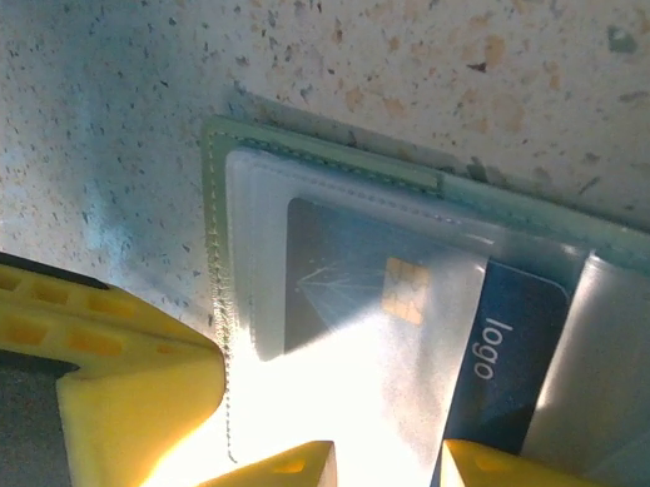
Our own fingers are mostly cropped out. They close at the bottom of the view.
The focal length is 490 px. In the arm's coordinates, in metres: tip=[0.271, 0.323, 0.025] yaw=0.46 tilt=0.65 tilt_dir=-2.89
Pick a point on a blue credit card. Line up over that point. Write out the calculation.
Blue credit card: pixel (522, 308)
Where the gripper would land: (413, 442)
Offset right in the image ≈ 0.020 m
Offset up in the image ≈ 0.035 m
Image right, in the arm's axes = (cos(yaw), sin(yaw)) = (cos(0.46), sin(0.46)) = (0.896, 0.444)
Image up, in the arm's axes = (-sin(yaw), cos(yaw)) = (-0.444, 0.896)
Move = offset right × image right + offset up × image up = 0.020 × (0.896, 0.444) + 0.035 × (-0.444, 0.896) = (0.002, 0.040) m
Goal = tip + move = (0.271, 0.323) + (0.002, 0.040) = (0.273, 0.363) m
Length of the move = √(0.002² + 0.040²) = 0.040 m
Lined up before the move (within 0.02 m)? 0.040 ≥ 0.02, so no
